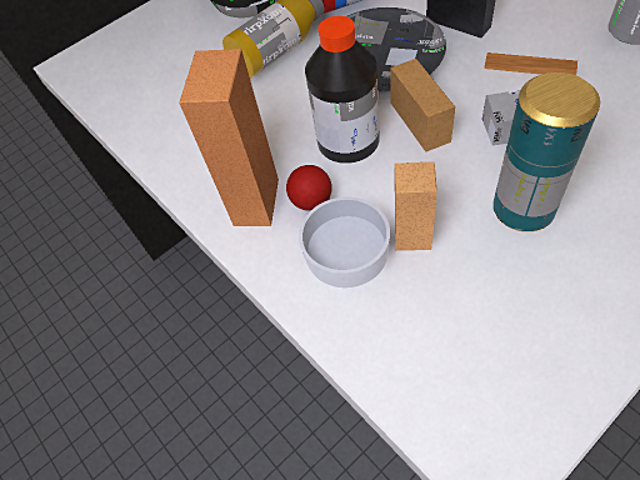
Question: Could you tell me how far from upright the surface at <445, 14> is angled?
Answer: 0°

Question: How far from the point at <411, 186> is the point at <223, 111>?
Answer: 0.149 metres

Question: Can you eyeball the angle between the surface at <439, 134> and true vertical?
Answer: 0°

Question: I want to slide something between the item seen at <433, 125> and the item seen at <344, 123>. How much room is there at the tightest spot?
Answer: 0.028 metres

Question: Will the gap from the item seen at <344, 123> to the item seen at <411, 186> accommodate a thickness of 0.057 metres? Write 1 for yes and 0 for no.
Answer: 1

